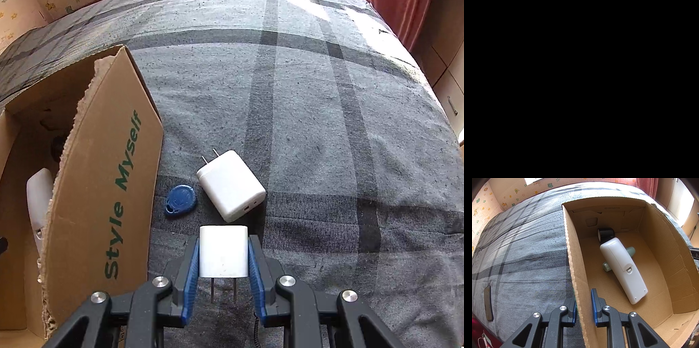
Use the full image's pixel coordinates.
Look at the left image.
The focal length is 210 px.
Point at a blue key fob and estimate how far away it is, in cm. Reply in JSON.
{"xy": [181, 200], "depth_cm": 18.6}
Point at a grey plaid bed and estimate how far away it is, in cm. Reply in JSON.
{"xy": [329, 122], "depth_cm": 20.7}
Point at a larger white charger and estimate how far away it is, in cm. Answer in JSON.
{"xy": [231, 185], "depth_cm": 17.1}
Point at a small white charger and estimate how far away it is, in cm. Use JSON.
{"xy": [223, 251], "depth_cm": 10.2}
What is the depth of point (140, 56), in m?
0.290
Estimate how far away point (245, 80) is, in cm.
24.2
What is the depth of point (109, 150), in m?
0.119
